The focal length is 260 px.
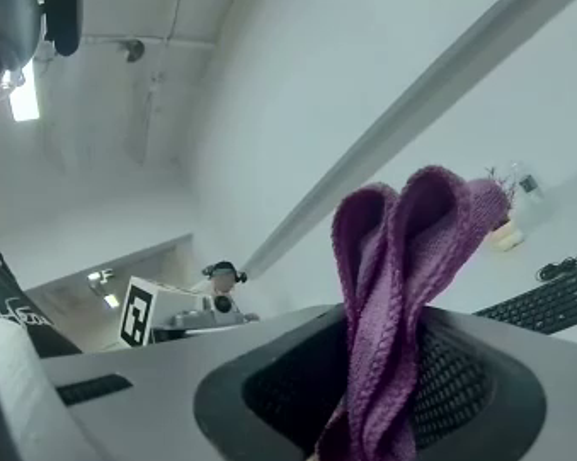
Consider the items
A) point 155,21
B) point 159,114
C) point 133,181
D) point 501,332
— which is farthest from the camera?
point 133,181

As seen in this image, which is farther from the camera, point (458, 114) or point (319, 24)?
point (319, 24)

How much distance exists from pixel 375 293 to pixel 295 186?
1.597 m

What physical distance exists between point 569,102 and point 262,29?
1.789 metres

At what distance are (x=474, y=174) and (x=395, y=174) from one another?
413 mm

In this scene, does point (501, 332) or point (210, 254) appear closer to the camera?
point (501, 332)

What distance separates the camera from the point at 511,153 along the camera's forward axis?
74.7 cm

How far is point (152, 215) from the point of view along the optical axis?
291.3 centimetres

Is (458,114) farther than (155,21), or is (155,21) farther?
(155,21)

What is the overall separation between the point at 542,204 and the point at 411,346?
104.7 centimetres

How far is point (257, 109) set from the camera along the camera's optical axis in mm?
1716

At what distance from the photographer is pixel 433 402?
0.076 m

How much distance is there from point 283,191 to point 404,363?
1.721 metres

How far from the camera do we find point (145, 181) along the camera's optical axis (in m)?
2.997

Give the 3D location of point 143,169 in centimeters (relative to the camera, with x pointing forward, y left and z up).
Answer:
(302.9, 175.3, 65.9)

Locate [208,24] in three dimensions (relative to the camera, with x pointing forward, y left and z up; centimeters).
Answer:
(171.2, 74.9, 156.3)

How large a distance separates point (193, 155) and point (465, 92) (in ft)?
8.948

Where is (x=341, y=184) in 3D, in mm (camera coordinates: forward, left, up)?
(1548, -317, 280)

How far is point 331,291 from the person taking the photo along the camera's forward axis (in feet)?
6.485

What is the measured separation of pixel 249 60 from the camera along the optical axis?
1632mm

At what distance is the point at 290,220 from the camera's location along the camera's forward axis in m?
1.934

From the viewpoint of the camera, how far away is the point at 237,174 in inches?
86.17

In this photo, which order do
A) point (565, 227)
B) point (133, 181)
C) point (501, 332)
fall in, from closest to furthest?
point (501, 332) → point (565, 227) → point (133, 181)
